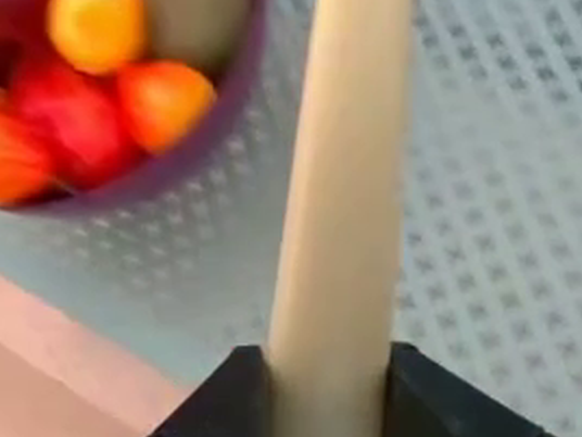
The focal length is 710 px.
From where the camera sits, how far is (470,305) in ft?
0.84

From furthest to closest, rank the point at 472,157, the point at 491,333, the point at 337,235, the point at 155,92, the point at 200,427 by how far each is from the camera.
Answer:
the point at 472,157 → the point at 491,333 → the point at 155,92 → the point at 337,235 → the point at 200,427

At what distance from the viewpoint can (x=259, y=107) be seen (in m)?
0.31

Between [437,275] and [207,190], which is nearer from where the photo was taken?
[437,275]

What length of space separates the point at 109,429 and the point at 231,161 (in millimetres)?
222

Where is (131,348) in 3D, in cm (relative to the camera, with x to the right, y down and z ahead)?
(-6.6, 5.4, 28.5)

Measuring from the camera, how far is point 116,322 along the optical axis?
0.29 metres

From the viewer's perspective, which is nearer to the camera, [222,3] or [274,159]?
[222,3]

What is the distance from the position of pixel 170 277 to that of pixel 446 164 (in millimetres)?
121

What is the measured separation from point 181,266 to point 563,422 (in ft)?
0.51

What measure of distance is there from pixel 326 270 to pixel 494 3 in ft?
0.77

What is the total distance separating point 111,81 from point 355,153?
15.6cm

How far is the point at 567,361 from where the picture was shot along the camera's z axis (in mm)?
241

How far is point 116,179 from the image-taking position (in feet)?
0.75

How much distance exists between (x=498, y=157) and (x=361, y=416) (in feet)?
0.63

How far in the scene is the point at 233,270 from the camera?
0.29 metres

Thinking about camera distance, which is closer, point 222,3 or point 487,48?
point 222,3

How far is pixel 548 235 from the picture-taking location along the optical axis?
0.853 feet

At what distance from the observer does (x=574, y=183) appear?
0.870ft

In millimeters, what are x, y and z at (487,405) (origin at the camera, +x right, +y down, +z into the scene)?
(23, 22, 83)

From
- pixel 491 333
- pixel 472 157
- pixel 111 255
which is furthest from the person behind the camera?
pixel 111 255

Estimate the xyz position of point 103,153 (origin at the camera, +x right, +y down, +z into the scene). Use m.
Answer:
(-0.064, -0.022, 0.238)

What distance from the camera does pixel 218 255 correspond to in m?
0.29
